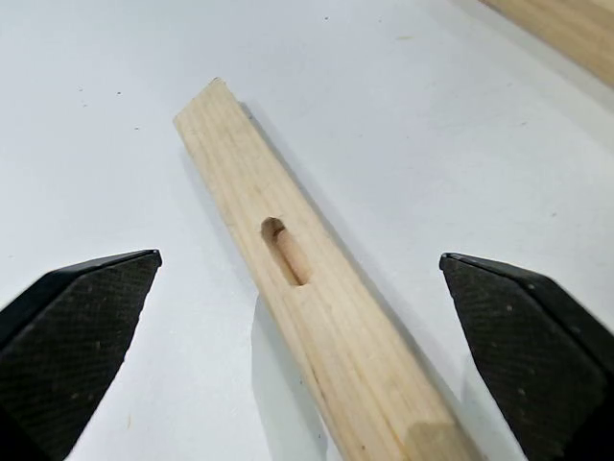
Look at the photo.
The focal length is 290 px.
> Nearer to camera: the surface at (387, 264), or the surface at (91, 275)?
surface at (91, 275)
> Next, the distance between the surface at (437, 376) and the surface at (182, 333). Measure in centimeters. Digits only.
10.9
> In three-dimensional space, how far apart are the surface at (387, 264) and the surface at (81, 400) in centimeters? Digits only.
10.5
> Give an estimate of the distance between the surface at (302, 178) and the surface at (91, 275). Measure in centimeters. Digits only.
10.2
> The surface at (81, 400) is it farther from camera than the surface at (302, 178)?
nope
> what depth is the surface at (437, 376) at
Measure in centimeters. Digits only.
10.5
> Depth estimate for the surface at (147, 175), please. Measure in centimeters. Digits only.
17.3
